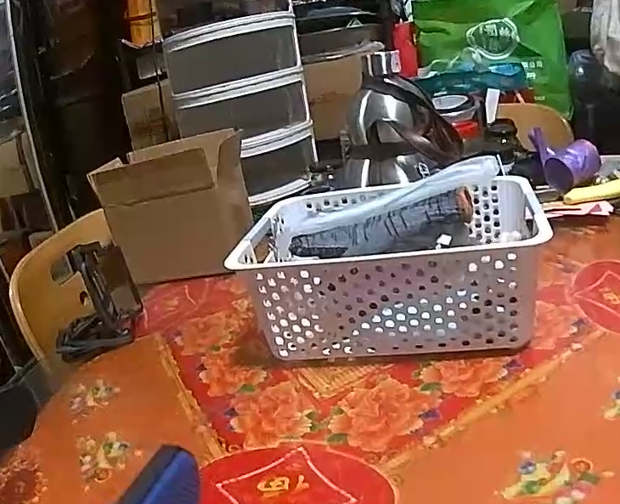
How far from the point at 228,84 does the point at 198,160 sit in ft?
0.555

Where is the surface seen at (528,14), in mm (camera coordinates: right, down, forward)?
(511, -605, 1119)

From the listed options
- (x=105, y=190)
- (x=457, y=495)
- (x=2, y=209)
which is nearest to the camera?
(x=457, y=495)

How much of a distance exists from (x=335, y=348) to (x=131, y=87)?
47.42 inches

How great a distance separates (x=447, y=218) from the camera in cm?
47.2

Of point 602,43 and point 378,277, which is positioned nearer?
point 378,277

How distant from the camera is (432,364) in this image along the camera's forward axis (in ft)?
1.602

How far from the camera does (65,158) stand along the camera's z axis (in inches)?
46.78

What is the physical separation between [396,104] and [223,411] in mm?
438

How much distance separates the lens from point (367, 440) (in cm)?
41.4

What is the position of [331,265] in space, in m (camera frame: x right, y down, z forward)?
(0.019, 0.012, 0.457)

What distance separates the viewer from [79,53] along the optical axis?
1.274m

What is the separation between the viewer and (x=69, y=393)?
22.82 inches

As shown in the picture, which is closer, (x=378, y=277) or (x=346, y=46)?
(x=378, y=277)

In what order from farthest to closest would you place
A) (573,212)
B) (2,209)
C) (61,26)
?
(2,209) > (61,26) > (573,212)

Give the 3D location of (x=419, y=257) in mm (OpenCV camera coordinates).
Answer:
(92, 4, 432)

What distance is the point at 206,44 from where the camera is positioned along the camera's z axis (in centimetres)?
79.4

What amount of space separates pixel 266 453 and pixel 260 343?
180 mm

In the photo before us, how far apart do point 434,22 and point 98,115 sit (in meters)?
0.949

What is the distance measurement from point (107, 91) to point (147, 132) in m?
0.191

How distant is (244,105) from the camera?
0.835m

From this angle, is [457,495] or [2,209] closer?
[457,495]

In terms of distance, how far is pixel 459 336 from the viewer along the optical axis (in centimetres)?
46.9
